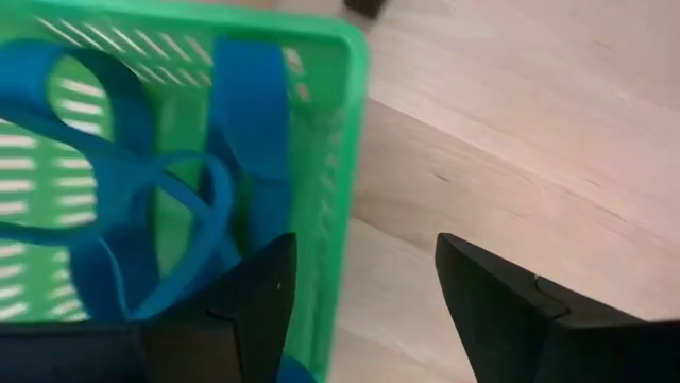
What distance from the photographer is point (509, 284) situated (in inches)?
2.80

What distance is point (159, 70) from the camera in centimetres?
12.2

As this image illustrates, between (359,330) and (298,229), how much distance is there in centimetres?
5.3

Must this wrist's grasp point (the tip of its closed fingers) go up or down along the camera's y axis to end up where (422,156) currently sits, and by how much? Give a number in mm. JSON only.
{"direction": "up", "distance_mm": 32}

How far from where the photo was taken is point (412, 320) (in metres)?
0.152

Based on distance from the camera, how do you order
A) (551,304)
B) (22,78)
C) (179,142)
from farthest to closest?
1. (179,142)
2. (22,78)
3. (551,304)

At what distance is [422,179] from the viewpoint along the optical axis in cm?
14.5

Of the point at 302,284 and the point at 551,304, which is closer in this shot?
the point at 551,304

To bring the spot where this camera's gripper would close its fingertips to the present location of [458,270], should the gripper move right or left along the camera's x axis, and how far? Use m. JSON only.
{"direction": "right", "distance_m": 0.021}

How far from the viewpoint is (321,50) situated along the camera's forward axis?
0.090 m

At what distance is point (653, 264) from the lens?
149mm

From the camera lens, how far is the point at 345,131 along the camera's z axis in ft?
0.283

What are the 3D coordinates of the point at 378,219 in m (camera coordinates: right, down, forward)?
(0.017, 0.013, 0.147)

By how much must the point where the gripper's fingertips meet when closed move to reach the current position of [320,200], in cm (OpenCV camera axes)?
(-1.8, -1.4, 3.4)

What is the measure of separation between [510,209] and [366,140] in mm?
68

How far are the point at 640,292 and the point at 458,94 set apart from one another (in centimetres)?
11.8

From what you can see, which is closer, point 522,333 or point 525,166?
point 522,333

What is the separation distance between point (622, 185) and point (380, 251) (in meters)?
0.105

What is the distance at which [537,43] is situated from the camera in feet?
0.455

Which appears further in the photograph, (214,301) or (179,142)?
(179,142)

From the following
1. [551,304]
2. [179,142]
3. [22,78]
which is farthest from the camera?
[179,142]

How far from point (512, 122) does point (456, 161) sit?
0.028 m

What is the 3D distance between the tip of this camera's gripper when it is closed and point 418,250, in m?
0.046

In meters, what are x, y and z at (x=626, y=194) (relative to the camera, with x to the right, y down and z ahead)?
(0.122, 0.002, 0.145)

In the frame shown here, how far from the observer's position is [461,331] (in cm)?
9.1

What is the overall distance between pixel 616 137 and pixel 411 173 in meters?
0.087

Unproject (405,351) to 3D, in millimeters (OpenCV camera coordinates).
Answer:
(30, 72, 153)
